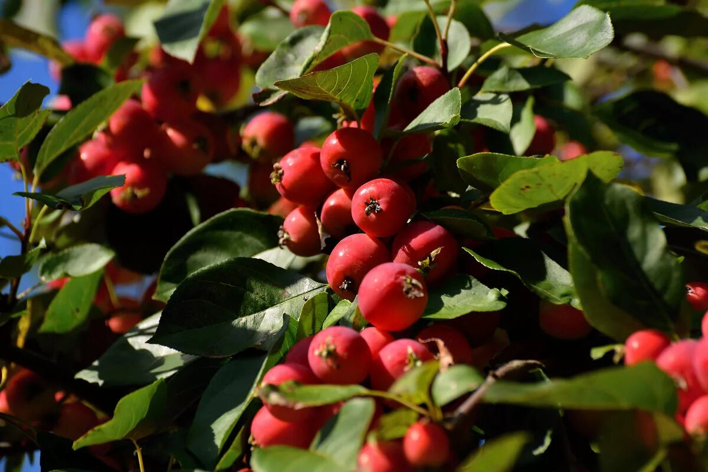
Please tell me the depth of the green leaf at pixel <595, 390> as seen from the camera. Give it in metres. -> The camera is 0.26 metres from the green leaf at pixel <595, 390>.
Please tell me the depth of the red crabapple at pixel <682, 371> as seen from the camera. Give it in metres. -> The camera is 0.28 metres from the red crabapple at pixel <682, 371>.
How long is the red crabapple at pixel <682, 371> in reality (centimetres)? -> 2 centimetres or so.
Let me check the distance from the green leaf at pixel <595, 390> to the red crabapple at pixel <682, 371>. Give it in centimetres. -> That's roughly 3 centimetres.
